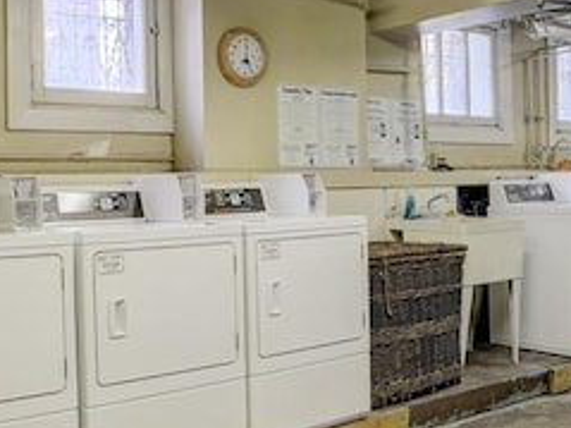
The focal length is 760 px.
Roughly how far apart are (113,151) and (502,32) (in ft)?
11.7

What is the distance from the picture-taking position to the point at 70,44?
398 centimetres

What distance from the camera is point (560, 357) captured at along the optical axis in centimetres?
477

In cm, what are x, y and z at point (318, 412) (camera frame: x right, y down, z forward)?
(13, 86, 336)

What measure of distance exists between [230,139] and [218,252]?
135 cm

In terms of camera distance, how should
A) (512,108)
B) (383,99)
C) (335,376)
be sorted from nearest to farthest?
(335,376), (383,99), (512,108)

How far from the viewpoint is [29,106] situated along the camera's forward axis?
3.79 m

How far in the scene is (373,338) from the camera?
3.72m

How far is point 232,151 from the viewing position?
13.9ft

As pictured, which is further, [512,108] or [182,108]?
[512,108]

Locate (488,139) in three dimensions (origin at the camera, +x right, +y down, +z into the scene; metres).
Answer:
(1.54, -0.58, 6.02)

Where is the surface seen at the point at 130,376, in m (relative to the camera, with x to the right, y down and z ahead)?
(-0.57, 0.59, 2.76)

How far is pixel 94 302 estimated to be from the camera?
2.66 metres

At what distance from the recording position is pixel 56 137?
388 cm

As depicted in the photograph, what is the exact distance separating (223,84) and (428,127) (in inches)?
77.1

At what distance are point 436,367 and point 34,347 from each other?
223 centimetres

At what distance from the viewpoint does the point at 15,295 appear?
2495mm

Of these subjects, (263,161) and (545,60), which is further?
(545,60)

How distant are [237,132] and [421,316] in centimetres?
140

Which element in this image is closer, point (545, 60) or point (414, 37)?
point (414, 37)

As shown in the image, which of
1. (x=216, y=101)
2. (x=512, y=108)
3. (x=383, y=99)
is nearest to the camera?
(x=216, y=101)

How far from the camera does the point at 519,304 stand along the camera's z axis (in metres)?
4.83

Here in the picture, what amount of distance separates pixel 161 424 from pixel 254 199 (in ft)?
4.23
